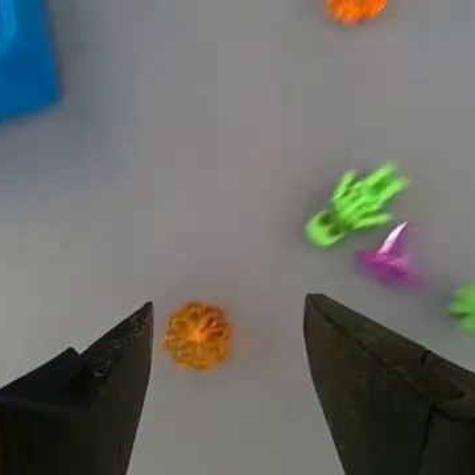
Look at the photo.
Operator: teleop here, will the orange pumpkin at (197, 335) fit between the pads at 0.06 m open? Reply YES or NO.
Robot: YES
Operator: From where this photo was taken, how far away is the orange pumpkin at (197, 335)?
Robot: Roughly 14.3 cm
